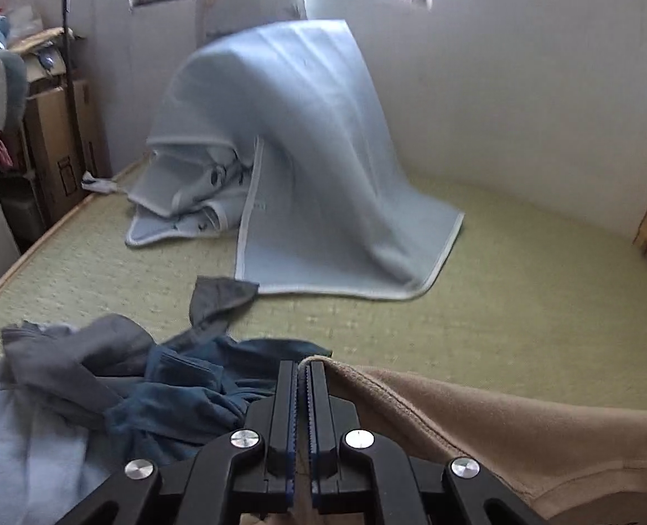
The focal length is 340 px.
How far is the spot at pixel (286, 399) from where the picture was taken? 0.09 meters
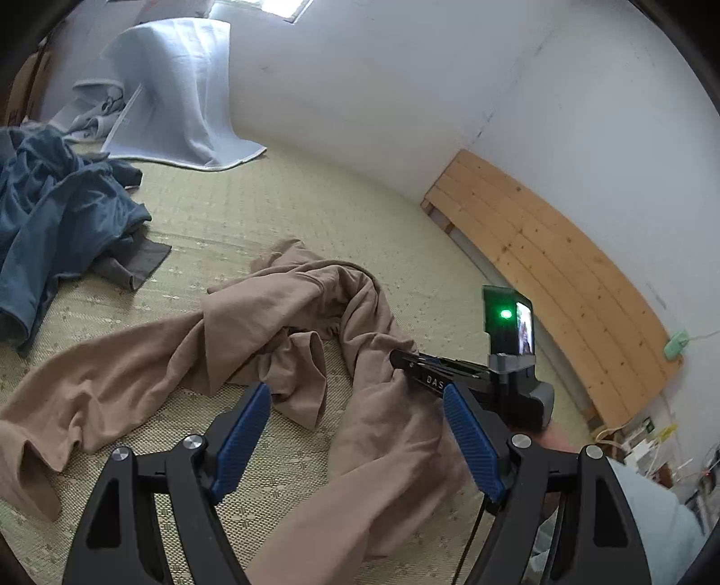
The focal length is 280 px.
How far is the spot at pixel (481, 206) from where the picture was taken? 1.18 meters
